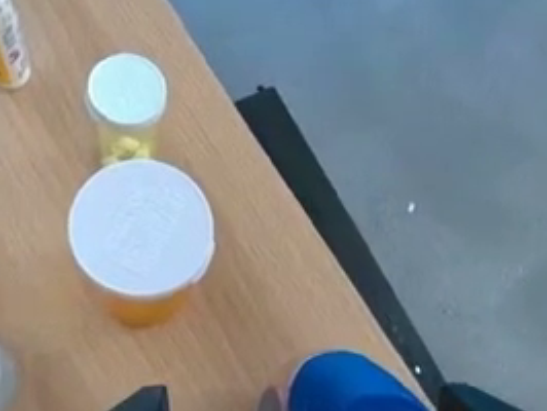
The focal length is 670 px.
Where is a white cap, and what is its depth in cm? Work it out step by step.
Location: (126, 79)
Endpoints: (87, 89), (165, 89)
Size in pixels = 165 - 87 = 78 px
True size: about 2.6 cm
Distance = focal length * true size / size in pixels = 670 * 2.6 / 78 = 22.3 cm
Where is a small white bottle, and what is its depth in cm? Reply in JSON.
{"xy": [7, 66], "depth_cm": 26.5}
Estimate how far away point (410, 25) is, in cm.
152.9
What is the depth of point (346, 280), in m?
0.29
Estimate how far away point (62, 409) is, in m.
0.26
